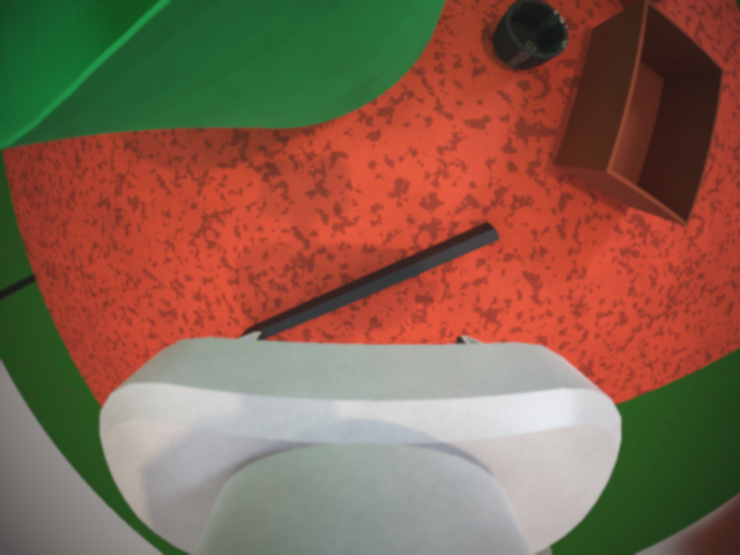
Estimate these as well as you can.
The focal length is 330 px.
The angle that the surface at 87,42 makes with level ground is 87 degrees.
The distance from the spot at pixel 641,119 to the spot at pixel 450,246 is 19.9 cm.
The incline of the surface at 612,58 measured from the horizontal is 90 degrees.
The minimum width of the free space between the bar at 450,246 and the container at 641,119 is 6.9 cm.
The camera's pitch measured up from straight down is 22 degrees.
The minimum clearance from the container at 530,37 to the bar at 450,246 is 11.7 cm.
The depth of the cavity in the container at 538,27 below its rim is 3.7 cm.
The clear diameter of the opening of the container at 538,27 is 3.7 cm.
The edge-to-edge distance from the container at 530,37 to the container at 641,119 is 3.3 cm.
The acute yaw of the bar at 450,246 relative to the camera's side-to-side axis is 27 degrees.
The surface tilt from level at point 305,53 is 88 degrees.
